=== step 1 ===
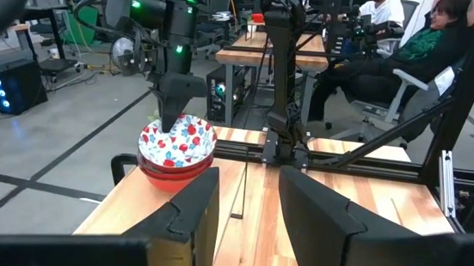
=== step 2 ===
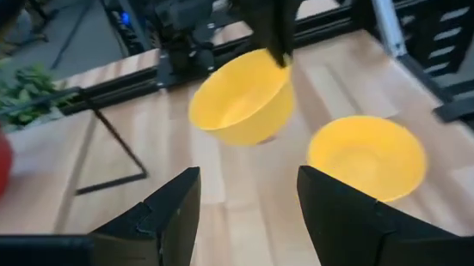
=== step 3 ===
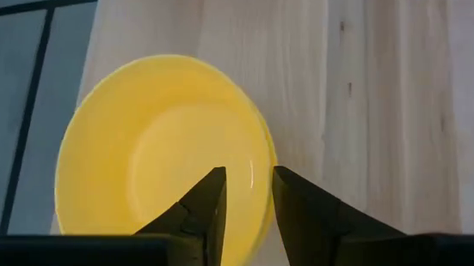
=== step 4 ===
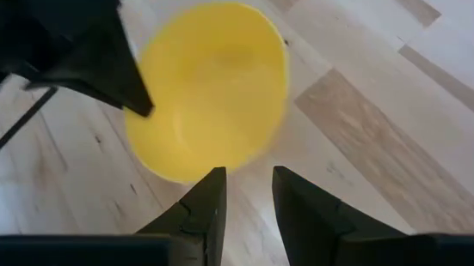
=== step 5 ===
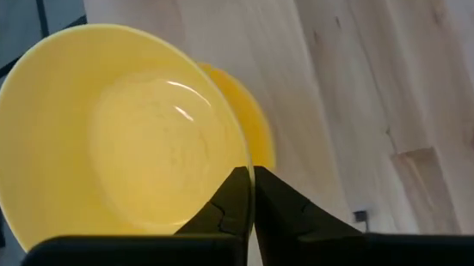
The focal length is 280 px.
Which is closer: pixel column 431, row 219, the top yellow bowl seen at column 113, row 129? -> the top yellow bowl seen at column 113, row 129
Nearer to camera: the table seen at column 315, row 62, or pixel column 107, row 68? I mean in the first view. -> the table seen at column 315, row 62
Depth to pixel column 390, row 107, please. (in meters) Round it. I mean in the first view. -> about 1.9 m
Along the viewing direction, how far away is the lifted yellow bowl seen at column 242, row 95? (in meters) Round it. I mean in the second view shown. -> about 0.3 m
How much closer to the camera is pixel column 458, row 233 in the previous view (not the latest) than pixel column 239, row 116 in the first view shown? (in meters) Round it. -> 2.5 m
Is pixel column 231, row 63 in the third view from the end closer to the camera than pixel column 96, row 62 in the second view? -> yes
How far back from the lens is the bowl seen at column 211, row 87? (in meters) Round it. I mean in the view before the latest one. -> about 0.2 m
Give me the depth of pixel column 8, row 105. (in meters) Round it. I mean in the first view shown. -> about 2.8 m
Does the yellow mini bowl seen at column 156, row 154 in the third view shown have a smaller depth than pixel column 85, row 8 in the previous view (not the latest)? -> no
